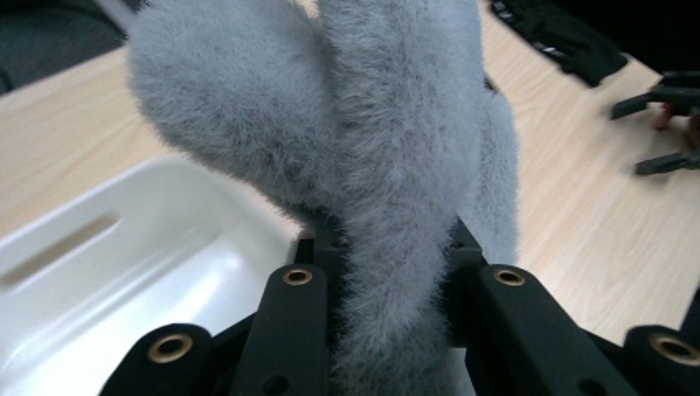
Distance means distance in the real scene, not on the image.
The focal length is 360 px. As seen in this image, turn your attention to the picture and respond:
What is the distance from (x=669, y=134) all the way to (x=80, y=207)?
63.0cm

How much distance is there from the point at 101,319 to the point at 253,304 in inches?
4.34

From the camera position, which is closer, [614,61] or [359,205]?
[359,205]

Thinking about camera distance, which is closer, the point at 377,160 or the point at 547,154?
the point at 377,160

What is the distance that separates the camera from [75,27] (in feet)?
3.900

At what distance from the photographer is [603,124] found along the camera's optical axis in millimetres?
452

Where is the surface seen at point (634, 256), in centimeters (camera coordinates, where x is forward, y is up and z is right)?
(36.6, -6.0, 29.3)

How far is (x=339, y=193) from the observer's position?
0.297 feet

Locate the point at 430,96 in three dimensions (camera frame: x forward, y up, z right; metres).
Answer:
(0.083, 0.024, 0.018)

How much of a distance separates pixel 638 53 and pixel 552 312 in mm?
720

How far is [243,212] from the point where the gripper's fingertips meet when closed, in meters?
0.183

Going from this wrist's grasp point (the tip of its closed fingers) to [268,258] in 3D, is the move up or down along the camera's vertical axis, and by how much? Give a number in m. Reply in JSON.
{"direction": "down", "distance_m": 0.043}

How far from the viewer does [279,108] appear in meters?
0.090

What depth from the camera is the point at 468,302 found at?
0.262ft

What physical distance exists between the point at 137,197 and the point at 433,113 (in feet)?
0.744

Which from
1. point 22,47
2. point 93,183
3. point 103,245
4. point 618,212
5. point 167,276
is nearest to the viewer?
point 103,245

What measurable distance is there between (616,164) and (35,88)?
0.635m

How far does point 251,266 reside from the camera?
11.81 inches

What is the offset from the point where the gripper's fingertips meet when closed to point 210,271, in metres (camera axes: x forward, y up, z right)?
(0.180, -0.053, -0.124)

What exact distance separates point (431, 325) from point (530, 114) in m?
0.436

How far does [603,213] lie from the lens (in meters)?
0.385

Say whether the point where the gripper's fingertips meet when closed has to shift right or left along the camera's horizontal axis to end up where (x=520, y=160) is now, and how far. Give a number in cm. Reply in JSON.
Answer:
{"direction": "right", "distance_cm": 18.3}

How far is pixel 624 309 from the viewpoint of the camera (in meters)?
0.338

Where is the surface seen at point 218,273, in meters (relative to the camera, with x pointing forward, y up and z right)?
(0.295, -0.062, -0.108)

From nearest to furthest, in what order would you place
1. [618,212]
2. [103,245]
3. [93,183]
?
[103,245] → [93,183] → [618,212]

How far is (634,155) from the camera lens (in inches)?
17.06

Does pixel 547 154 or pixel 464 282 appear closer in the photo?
pixel 464 282
